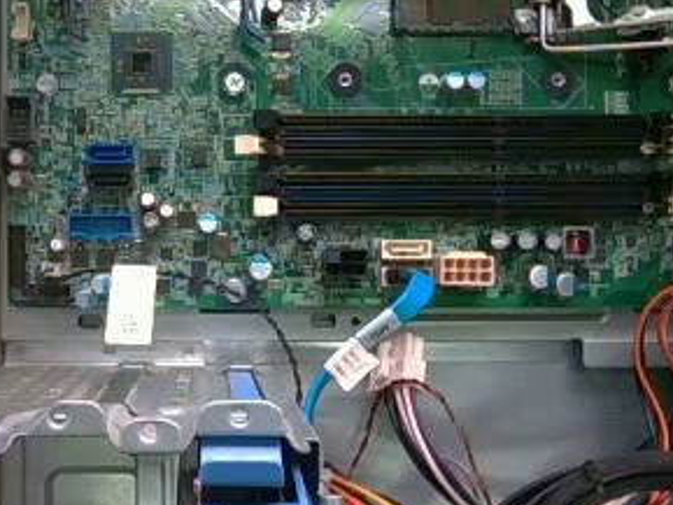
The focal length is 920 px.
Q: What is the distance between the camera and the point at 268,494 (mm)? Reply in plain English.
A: Its depth is about 189 millimeters.
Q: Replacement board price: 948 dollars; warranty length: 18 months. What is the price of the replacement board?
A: 948 dollars
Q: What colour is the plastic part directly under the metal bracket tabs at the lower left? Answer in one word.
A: Blue
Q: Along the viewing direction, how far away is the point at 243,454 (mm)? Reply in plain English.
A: 180 millimeters.
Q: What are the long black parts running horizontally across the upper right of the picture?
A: Memory (RAM) slots
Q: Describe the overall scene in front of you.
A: You are looking into an open computer case with a green circuit board mounted across the upper part. The board holds long black memory slots, small round capacitors and several connectors. Below it are bare metal panels, a metal bracket with blue parts, and bundles of coloured cables.
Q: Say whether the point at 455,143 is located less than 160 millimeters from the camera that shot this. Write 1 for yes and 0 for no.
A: 0
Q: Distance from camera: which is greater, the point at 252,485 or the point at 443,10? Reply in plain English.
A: The point at 443,10 is further.
